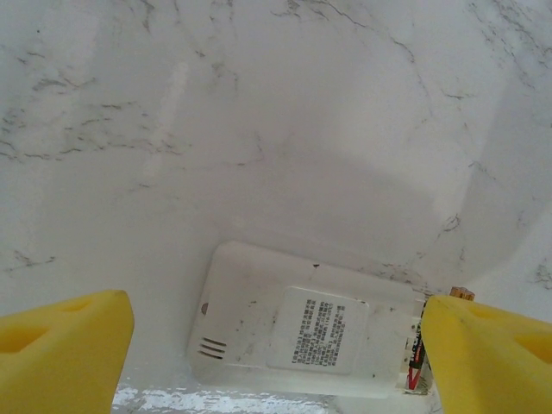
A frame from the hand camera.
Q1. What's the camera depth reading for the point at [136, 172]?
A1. 5.0 in.

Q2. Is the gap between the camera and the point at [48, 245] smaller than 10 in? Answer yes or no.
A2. Yes.

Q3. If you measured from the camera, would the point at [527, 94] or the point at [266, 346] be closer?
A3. The point at [266, 346].

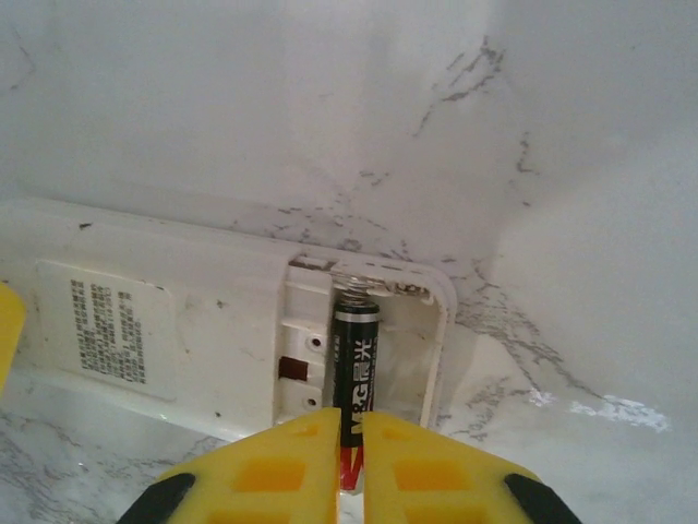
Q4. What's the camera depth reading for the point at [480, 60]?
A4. 3.2 in.

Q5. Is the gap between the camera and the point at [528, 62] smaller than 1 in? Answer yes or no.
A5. No.

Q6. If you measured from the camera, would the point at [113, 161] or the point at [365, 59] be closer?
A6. The point at [365, 59].

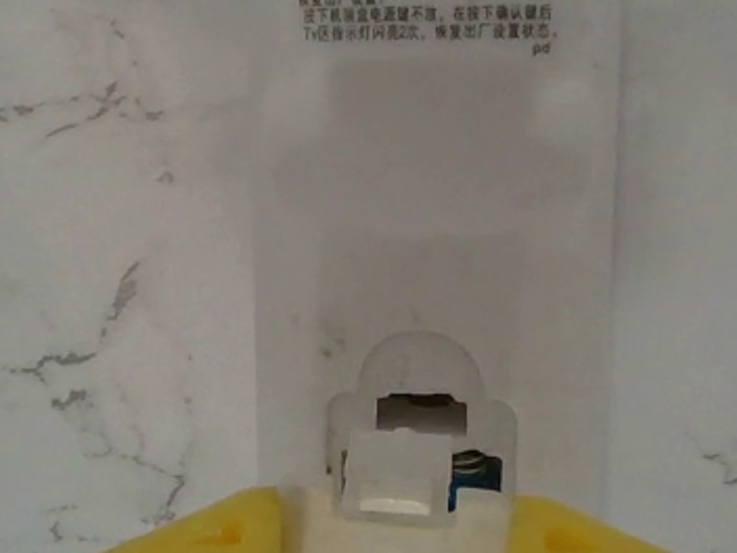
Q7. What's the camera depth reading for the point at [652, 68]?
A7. 4.5 in.

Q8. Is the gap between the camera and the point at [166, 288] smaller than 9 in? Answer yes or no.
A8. Yes.

